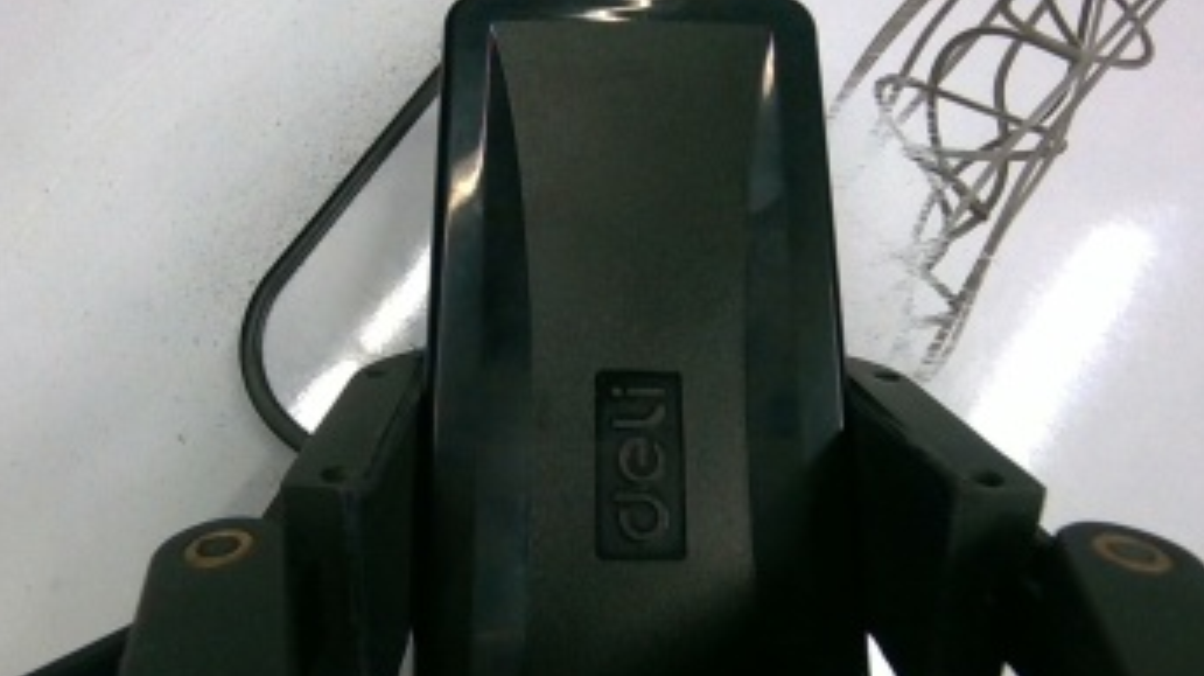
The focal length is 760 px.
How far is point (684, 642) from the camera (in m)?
0.07
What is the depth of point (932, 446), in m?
0.07
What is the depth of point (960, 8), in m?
0.13
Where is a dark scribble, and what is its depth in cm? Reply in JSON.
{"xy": [974, 127], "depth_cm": 12.7}
